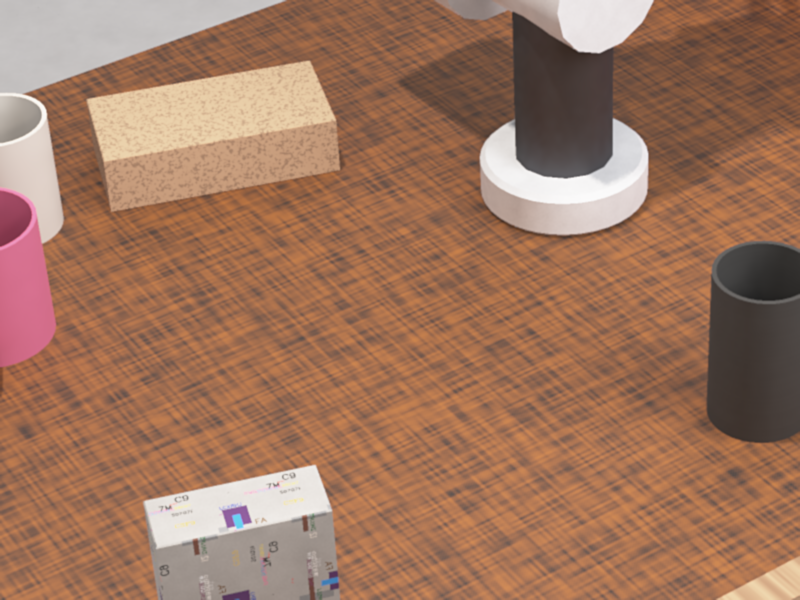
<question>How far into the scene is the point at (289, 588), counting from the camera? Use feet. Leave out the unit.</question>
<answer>4.1</answer>
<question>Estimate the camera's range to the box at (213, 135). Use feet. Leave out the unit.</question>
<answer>5.7</answer>
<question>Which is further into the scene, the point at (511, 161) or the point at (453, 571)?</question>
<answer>point at (511, 161)</answer>
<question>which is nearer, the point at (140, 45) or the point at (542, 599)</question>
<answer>point at (542, 599)</answer>
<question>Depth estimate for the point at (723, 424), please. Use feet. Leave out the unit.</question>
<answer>4.9</answer>
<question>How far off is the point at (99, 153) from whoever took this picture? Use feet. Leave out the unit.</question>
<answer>5.7</answer>
